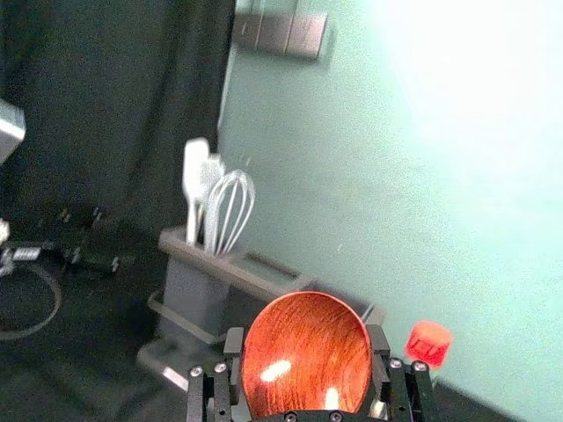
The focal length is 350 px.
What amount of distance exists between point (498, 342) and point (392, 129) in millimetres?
504

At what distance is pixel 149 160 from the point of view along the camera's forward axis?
921 millimetres

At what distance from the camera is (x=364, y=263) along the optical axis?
32.92 inches

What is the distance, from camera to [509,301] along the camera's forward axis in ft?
2.30

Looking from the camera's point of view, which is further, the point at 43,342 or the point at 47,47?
the point at 47,47

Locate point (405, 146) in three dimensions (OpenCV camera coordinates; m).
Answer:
(0.273, -0.145, 0.762)

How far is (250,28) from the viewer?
877 mm

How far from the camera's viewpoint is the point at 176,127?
36.44 inches

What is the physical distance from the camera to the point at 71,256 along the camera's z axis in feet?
1.25

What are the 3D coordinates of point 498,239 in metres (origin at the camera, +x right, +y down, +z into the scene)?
(0.441, 0.056, 0.697)

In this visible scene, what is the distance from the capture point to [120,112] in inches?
32.61

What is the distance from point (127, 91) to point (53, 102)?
0.16 metres

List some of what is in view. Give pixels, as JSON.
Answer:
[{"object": "bowl", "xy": [306, 352]}]

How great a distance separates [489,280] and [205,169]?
0.65 metres

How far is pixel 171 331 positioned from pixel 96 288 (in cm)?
20.1

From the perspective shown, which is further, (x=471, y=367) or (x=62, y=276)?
(x=471, y=367)

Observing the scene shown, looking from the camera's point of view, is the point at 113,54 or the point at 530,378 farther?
the point at 113,54

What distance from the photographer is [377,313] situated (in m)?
0.31
